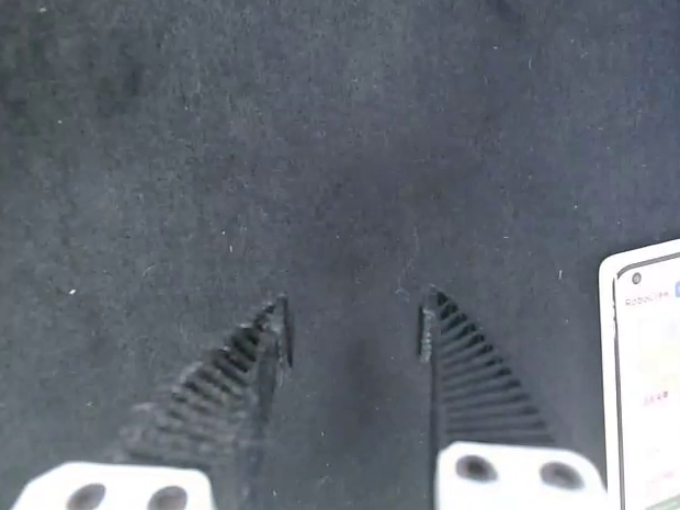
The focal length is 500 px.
Let me know the depth of the phone located at (652, 385).
Maybe 207 millimeters.
Of the point at (626, 224) and the point at (392, 89), which lies nearer to the camera?
Going with the point at (392, 89).
Estimate how far from the lens the point at (386, 394) is.
Close to 181 millimeters.
Let me know the depth of the point at (576, 180).
I'd estimate 186 millimeters.
I want to know how far the point at (466, 210) is from the camera.
177 millimeters, roughly.
At what distance from the camera does the point at (191, 170) appear?
About 155 millimeters.
Give me the range from the camera to the point at (486, 122).
174 millimeters or so.
Give me the direct distance from the point at (486, 122) to the phone located at (652, 385).
~131 millimeters
